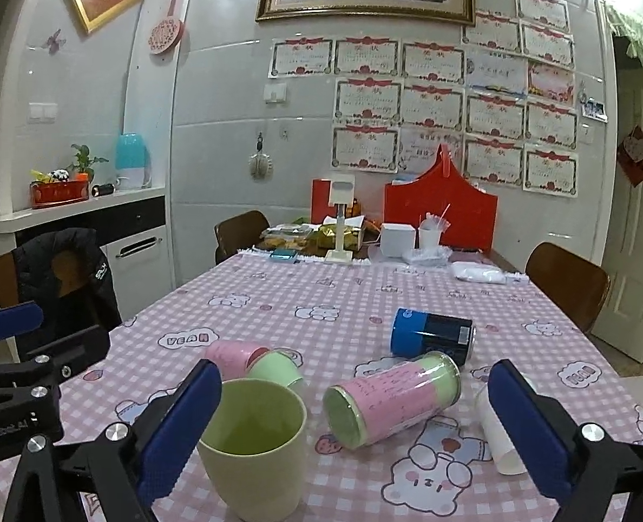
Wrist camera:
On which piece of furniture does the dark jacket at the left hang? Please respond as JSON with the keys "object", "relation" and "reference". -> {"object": "dark jacket", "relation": "on", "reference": "chair"}
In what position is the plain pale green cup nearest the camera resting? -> Upright
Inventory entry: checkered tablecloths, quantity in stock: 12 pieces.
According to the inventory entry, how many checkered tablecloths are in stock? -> There are 12 pieces in stock.
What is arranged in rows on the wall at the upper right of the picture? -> Several certificates with red decoration are arranged in rows on the wall.
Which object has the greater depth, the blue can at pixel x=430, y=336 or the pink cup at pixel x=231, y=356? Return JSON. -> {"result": "blue can"}
